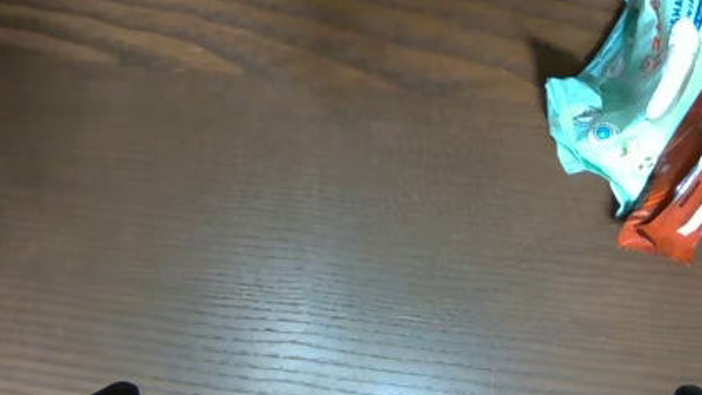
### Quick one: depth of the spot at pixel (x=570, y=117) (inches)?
Approximately 9.2 in.

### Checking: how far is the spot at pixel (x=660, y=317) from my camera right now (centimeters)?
Approximately 27.3 cm.

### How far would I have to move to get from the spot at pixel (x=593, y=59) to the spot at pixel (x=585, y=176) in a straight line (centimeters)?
I'd say 5.8 cm.

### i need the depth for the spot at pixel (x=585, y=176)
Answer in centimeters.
Close to 26.9 cm.

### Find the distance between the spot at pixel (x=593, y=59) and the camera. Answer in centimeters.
I'd say 25.8 cm.

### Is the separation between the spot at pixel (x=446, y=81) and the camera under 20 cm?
no

